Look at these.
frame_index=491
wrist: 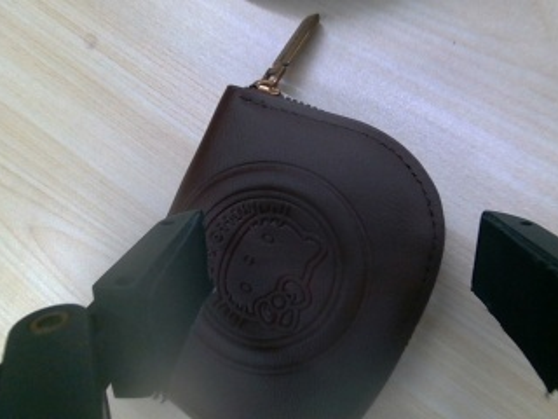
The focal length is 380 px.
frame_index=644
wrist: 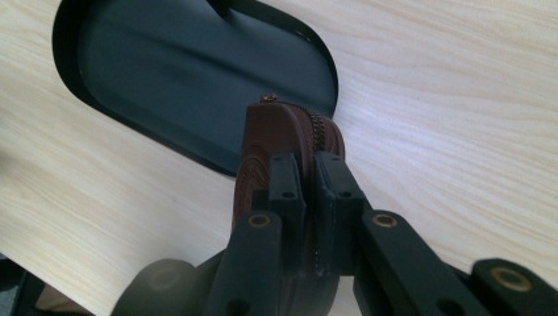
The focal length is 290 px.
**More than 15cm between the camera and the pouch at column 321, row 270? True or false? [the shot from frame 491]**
false

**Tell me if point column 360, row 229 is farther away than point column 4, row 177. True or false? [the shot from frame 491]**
false

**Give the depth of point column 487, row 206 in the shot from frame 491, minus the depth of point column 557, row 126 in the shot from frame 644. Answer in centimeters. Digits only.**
-11.1

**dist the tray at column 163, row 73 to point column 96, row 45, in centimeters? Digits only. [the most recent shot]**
8.9

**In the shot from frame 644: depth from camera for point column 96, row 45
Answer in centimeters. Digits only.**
31.1

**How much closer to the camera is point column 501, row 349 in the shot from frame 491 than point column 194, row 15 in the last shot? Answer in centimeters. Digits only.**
16.4

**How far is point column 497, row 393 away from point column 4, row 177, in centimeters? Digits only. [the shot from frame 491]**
21.4

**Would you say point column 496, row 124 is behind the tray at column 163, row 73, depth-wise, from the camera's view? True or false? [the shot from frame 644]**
false

